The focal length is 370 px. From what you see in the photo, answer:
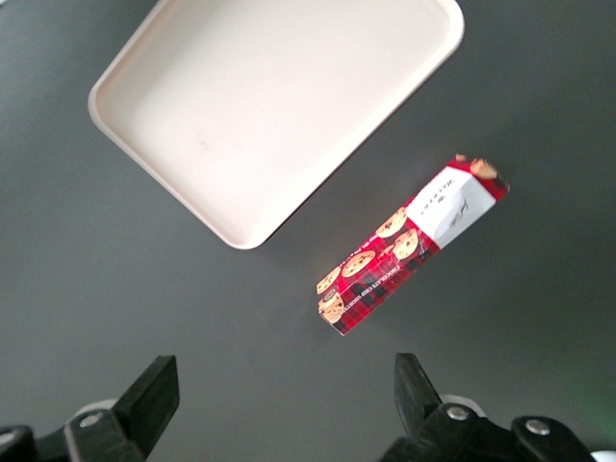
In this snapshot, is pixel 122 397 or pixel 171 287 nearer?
pixel 122 397

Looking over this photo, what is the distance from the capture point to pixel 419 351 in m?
0.51

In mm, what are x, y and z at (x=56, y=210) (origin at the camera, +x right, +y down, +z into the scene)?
(-336, -34, 489)

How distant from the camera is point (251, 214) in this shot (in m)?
0.48

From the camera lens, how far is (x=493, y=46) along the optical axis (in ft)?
1.40

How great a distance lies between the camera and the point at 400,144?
0.46 meters

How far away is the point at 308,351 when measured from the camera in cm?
52.1

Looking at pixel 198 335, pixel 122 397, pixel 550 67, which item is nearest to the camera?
pixel 122 397

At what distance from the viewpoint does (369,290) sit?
39.7 centimetres

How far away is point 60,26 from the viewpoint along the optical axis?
0.44m

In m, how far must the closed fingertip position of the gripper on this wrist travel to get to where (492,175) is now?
0.32

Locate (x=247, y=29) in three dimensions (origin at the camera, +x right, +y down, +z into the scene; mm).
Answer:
(-73, -241, 433)

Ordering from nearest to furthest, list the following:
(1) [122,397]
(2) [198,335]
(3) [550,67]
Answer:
(1) [122,397]
(3) [550,67]
(2) [198,335]

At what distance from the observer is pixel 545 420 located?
0.316ft

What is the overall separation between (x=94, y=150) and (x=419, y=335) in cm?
49.0

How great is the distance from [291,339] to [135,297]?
22.2 cm

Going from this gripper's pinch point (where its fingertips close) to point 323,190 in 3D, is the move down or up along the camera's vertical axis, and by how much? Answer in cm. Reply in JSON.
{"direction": "up", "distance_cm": 11.0}

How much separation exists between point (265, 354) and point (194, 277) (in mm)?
146

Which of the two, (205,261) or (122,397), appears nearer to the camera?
(122,397)

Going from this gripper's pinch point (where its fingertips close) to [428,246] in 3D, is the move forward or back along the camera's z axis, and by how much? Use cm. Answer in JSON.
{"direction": "forward", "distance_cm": 22.3}

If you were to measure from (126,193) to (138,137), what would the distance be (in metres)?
0.08

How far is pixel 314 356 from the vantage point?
1.715 feet

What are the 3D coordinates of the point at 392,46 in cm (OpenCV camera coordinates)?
(9.5, -22.0, 43.2)

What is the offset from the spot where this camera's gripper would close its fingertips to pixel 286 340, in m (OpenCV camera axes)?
(-0.022, 0.092, 0.355)

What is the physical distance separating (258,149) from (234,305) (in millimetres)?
211

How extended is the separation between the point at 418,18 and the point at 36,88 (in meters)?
0.47

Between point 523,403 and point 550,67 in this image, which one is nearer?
point 550,67
